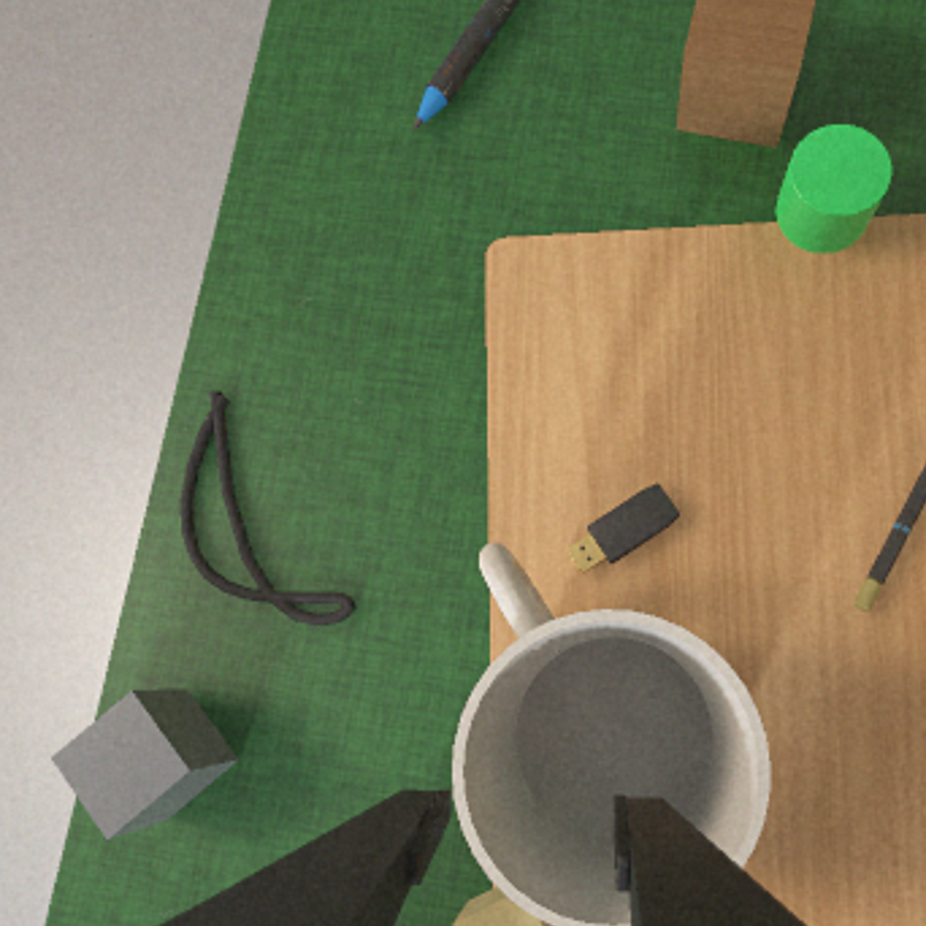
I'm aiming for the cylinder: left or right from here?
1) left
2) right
2) right
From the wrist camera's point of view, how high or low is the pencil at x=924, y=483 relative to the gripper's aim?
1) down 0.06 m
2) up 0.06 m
2) up 0.06 m
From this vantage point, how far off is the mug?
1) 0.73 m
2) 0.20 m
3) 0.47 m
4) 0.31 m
4) 0.31 m
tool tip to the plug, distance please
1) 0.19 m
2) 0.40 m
1) 0.19 m
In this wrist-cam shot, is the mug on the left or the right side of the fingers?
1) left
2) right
2) right
